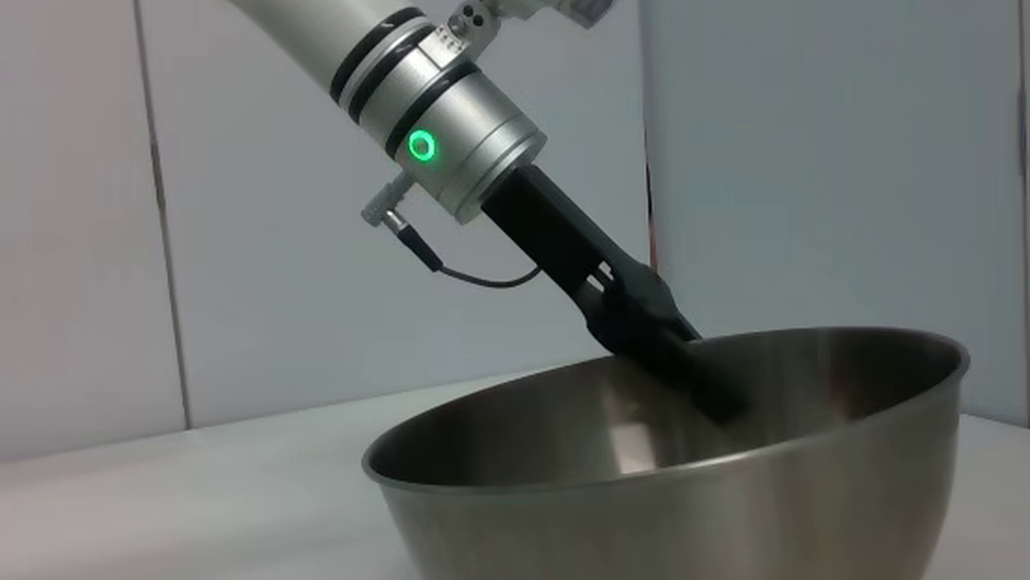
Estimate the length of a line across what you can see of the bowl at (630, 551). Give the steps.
Real span ≈ 17.2 cm
Edge pixels: (419, 571), (951, 474)
Span in pixels = √((951 − 419)² + (571 − 474)²) = 541 px
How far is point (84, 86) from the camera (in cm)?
76.8
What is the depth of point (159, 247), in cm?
80.2
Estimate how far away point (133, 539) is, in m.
0.589
